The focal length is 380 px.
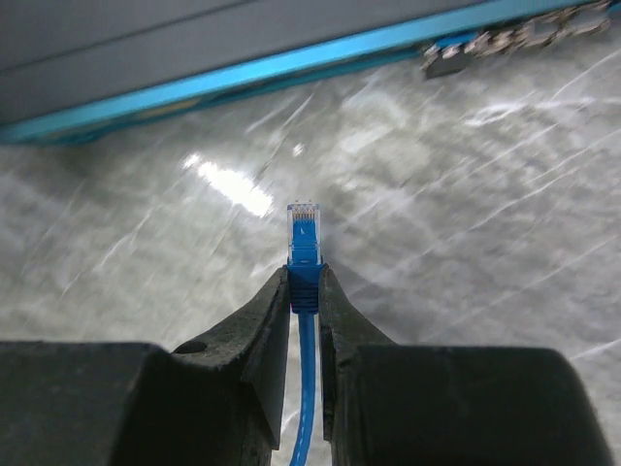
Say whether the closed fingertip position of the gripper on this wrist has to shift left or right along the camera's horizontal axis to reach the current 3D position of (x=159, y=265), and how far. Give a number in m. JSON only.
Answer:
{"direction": "left", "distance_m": 0.069}

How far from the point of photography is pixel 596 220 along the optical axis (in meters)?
0.15

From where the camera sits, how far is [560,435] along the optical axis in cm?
2.9

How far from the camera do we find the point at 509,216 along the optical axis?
6.02 inches

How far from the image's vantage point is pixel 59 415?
30 mm

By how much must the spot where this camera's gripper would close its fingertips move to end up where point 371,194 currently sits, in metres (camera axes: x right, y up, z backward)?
(0.027, 0.033, -0.009)

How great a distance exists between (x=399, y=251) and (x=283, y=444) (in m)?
0.12

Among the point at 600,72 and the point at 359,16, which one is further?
the point at 600,72

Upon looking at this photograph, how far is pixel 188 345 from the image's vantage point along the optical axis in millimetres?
77

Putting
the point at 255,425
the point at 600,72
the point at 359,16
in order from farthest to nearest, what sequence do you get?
the point at 600,72 > the point at 359,16 > the point at 255,425

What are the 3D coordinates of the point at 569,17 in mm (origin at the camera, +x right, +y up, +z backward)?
(76, 64, -114)

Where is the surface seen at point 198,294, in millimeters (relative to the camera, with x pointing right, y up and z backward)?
(-56, -30, -179)

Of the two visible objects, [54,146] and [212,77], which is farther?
[54,146]

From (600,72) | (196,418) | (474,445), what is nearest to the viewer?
(474,445)

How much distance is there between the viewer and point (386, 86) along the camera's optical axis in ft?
0.48

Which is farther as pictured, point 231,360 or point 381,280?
point 381,280

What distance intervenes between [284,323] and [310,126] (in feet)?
0.26

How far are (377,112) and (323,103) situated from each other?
22 millimetres

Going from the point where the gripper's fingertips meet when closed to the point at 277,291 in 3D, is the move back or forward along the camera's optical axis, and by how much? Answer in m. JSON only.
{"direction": "back", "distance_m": 0.032}

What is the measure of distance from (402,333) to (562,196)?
0.09 m

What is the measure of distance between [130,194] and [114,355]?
15.6 centimetres

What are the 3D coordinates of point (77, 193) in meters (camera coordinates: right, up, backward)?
(-0.111, 0.017, -0.175)

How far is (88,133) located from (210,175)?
5.3 centimetres

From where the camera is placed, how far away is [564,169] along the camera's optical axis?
0.15 meters

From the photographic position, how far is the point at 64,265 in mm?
185

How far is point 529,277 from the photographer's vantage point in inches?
6.21

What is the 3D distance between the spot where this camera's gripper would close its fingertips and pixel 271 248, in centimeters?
2.7
